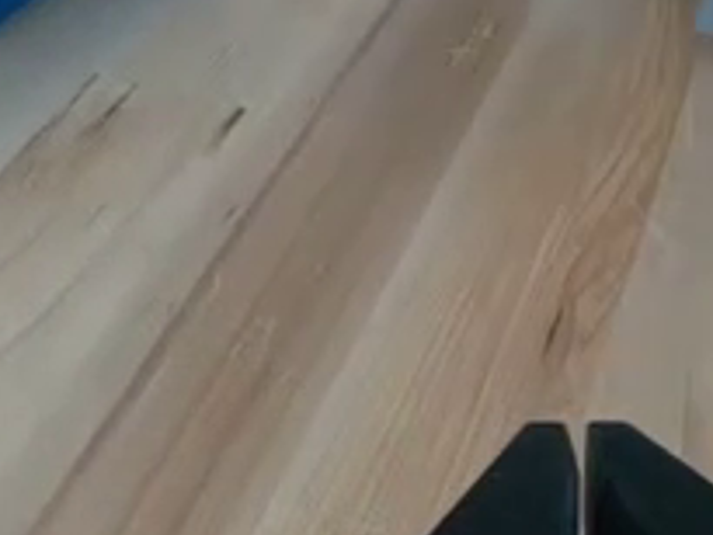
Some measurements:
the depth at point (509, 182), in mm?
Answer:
244
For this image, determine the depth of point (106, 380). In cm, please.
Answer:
20.9
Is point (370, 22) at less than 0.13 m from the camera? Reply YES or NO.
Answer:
NO.
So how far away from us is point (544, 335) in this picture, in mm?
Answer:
212
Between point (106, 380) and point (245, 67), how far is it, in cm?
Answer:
9.8
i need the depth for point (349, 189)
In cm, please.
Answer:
24.4
